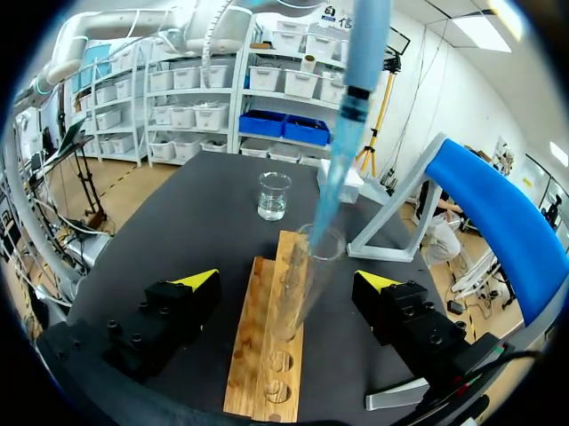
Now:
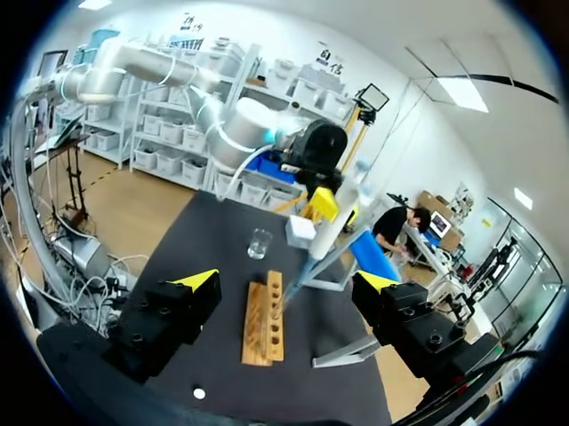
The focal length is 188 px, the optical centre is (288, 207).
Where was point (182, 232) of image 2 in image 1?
[166, 196]
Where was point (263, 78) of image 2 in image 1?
[269, 42]
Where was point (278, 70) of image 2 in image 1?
[283, 30]
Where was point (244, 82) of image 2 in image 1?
[248, 48]
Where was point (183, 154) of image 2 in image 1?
[201, 137]
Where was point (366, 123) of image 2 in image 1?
[392, 72]
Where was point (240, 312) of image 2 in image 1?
[231, 315]
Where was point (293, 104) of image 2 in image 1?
[307, 57]
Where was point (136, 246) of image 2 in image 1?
hidden
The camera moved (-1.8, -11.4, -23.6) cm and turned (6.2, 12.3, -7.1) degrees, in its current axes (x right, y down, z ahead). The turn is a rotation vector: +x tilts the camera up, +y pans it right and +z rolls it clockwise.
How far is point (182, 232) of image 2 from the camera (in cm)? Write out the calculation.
Match in image 1: (166, 196)
Lens distortion: too large to triangulate
Depth by eye: about 55.8 cm
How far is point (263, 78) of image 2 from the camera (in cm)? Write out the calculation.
Match in image 1: (269, 42)
Lens distortion: too large to triangulate
Depth by eye: about 168.1 cm
